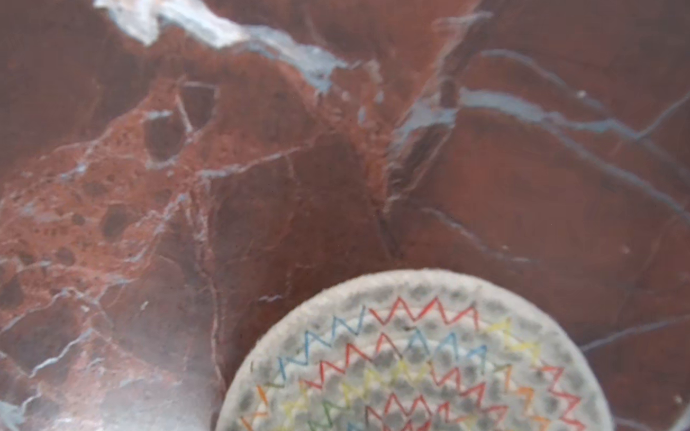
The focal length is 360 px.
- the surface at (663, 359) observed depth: 111 millimeters
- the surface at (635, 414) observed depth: 111 millimeters
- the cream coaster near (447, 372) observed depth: 95 millimeters
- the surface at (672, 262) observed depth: 110 millimeters
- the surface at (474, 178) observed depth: 101 millimeters
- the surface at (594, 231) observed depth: 106 millimeters
